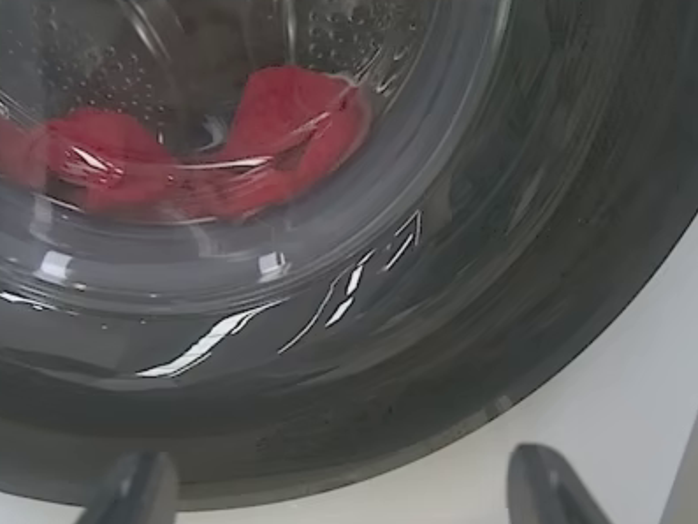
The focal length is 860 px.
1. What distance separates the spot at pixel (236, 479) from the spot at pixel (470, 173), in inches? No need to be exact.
8 in
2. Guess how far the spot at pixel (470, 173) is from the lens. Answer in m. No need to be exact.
0.42 m
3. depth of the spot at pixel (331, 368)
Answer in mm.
430 mm
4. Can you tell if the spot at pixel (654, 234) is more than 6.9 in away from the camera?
yep
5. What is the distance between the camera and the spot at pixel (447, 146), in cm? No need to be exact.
42 cm
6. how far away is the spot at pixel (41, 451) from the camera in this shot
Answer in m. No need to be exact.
0.42 m
